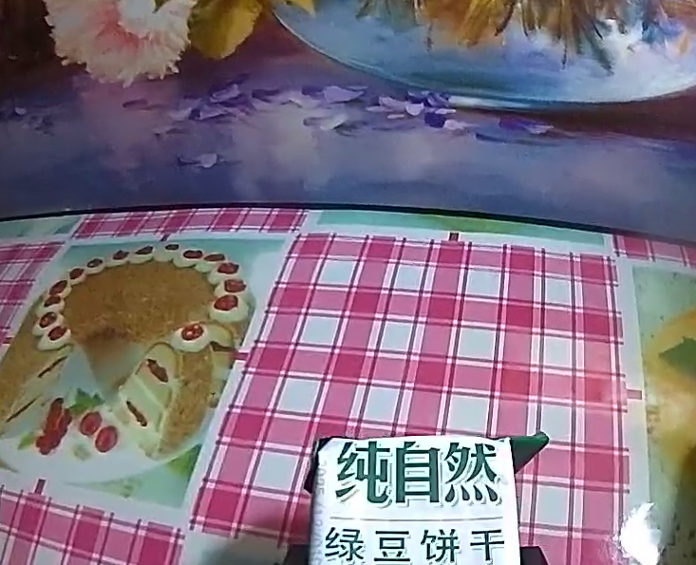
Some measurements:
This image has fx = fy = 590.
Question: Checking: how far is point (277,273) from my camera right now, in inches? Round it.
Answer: 9 in

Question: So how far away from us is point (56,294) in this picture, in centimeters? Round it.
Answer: 24 cm

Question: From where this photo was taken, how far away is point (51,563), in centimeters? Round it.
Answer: 15 cm

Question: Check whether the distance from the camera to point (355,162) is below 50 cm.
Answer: yes

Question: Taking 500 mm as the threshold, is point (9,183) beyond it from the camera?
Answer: no

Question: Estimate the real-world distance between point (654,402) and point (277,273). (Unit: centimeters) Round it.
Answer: 14 cm

